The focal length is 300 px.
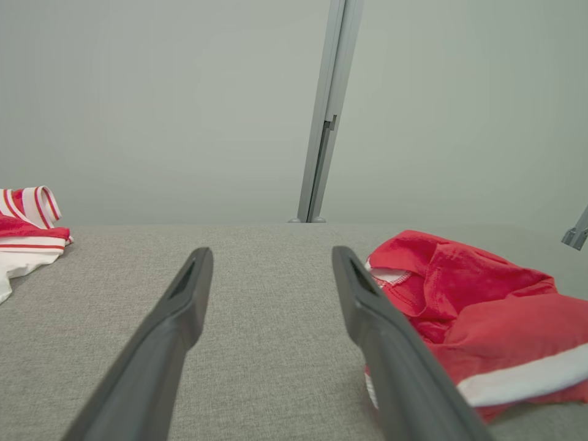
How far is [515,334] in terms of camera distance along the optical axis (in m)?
0.190

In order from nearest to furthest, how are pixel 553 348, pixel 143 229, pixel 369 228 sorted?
pixel 553 348 → pixel 143 229 → pixel 369 228

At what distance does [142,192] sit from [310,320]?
21.90 inches

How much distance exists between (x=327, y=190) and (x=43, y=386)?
27.49 inches

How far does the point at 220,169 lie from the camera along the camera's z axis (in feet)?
2.280

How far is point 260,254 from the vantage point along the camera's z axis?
0.366 meters

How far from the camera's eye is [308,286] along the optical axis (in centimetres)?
31.5

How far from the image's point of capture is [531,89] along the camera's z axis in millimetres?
800

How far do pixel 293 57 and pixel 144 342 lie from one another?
0.676 metres

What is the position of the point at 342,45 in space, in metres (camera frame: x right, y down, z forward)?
(0.102, -0.373, 0.656)

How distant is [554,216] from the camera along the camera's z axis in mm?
1032

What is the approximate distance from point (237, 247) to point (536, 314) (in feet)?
0.975

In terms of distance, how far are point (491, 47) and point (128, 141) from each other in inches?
33.75

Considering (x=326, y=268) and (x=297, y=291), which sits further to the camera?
(x=326, y=268)

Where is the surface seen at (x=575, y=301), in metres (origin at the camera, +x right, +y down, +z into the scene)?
(0.221, 0.063, 0.234)

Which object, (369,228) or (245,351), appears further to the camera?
(369,228)

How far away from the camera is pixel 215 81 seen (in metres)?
0.614

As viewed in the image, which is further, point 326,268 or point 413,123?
point 413,123

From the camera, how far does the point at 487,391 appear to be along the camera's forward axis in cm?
17.9

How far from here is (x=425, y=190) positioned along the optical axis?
0.871 meters

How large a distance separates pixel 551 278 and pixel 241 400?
0.908 feet

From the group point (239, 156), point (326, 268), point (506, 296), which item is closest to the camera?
point (506, 296)

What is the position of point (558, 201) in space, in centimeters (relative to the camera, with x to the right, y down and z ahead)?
(87.6, -6.2, 100.7)
